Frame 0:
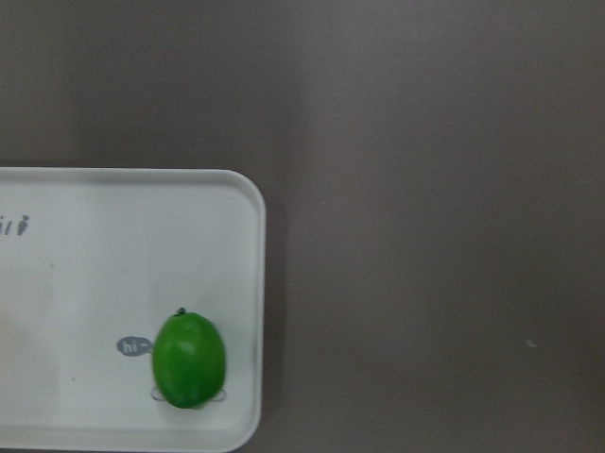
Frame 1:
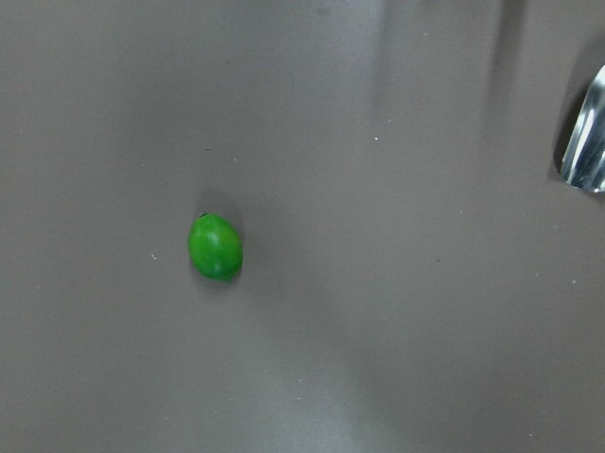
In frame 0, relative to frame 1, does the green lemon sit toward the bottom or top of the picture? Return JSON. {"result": "bottom"}
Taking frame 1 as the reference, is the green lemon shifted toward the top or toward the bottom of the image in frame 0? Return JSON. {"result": "toward the bottom"}
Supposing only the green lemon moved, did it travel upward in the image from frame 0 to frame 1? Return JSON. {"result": "yes"}
